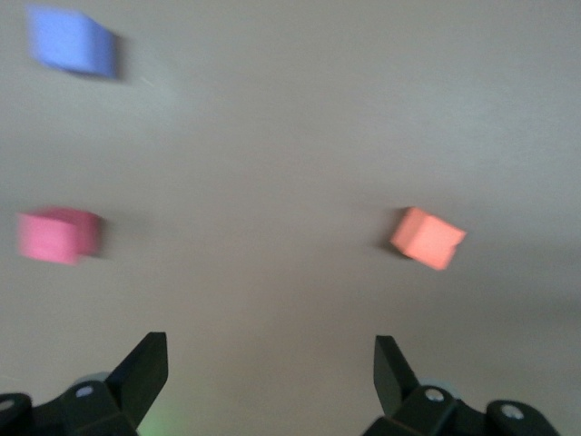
Suppose a toy car drives from the pinkish-red cube near 58,235 straight to the photo's right side. Does it have to cross the middle of the photo? Yes.
Hooking the purple-blue cube near 73,41 and towing it rightward across the picture would take it which way, toward the centre or away from the centre? Toward the centre.
Would the purple-blue cube near 73,41 have to move leftward in the picture to reach its centre? No.
